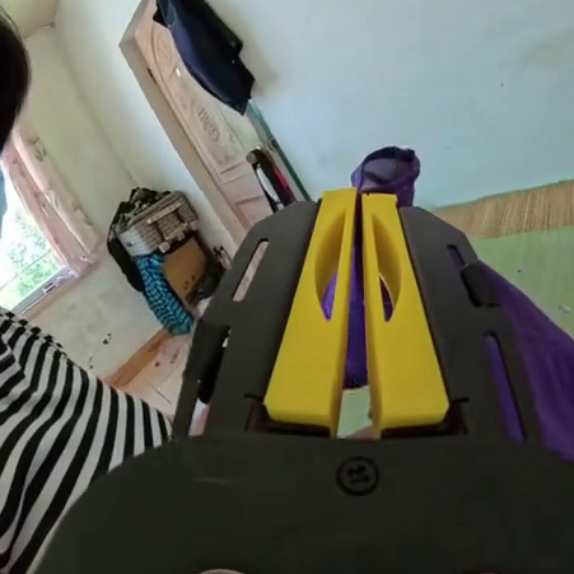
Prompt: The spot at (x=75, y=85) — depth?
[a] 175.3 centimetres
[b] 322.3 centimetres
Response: [b] 322.3 centimetres

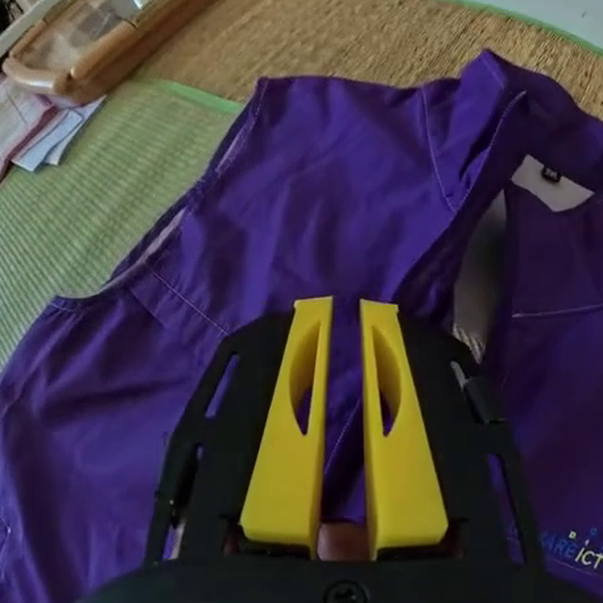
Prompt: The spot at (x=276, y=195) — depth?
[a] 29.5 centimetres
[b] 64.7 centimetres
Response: [a] 29.5 centimetres

